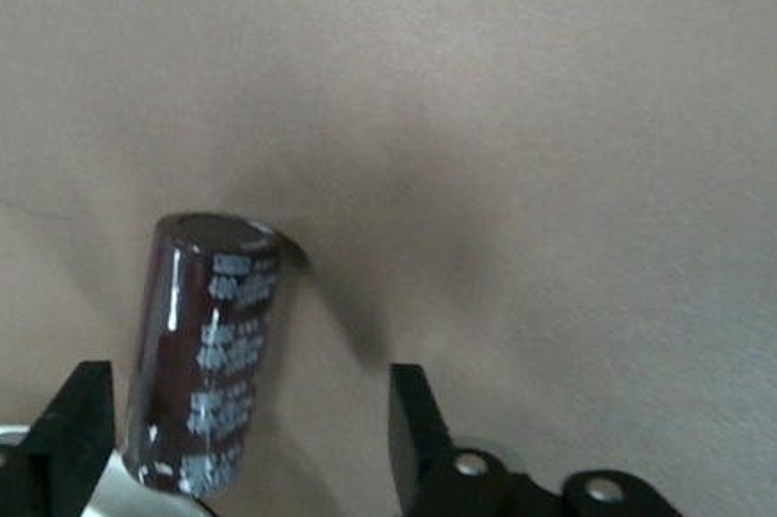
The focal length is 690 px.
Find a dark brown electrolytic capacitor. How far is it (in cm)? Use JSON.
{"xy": [212, 269], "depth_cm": 14.6}
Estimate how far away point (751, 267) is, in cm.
14.6
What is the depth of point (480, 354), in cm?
16.3
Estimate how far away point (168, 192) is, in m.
0.18
